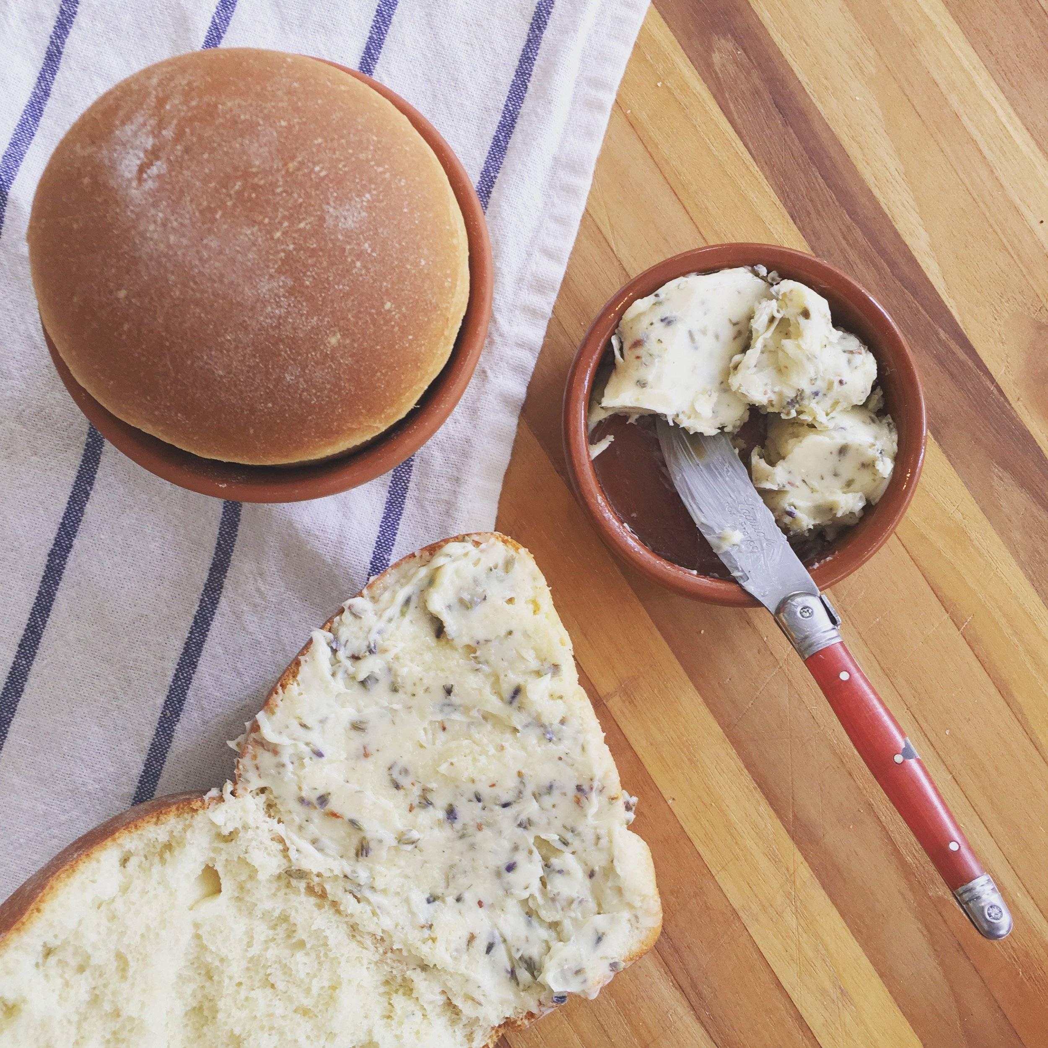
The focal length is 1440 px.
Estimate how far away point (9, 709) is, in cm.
42.1
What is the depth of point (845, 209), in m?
0.443
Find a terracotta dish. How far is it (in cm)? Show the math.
Pixel: (333, 416)
Edge pixels: (192, 488), (491, 256)
Size in the image = √((491 − 192)² + (488 − 256)²) = 378 px
Actual size ≈ 9.5 cm
Distance from the camera = focal length × actual size ÷ size in the image = 1440 × 9.5 ÷ 378 = 36.2 cm
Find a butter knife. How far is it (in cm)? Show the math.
Pixel: (825, 657)
Edge pixels: (661, 418), (1005, 934)
Size in the image = √((1005 − 661)² + (934 − 418)²) = 620 px
Actual size ≈ 17.3 cm
Distance from the camera = focal length × actual size ÷ size in the image = 1440 × 17.3 ÷ 620 = 40.2 cm
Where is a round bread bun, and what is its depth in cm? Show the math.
Pixel: (250, 256)
Edge pixels: (43, 174), (452, 341)
Size in the image = √((452 − 43)² + (341 − 174)²) = 442 px
Actual size ≈ 10.0 cm
Distance from the camera = focal length × actual size ÷ size in the image = 1440 × 10.0 ÷ 442 = 32.6 cm
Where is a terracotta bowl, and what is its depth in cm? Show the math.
Pixel: (380, 445)
Edge pixels: (192, 489), (491, 254)
Size in the image = √((491 − 192)² + (489 − 254)²) = 380 px
Actual size ≈ 9.6 cm
Distance from the camera = focal length × actual size ÷ size in the image = 1440 × 9.6 ÷ 380 = 36.4 cm
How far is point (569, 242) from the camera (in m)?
0.436
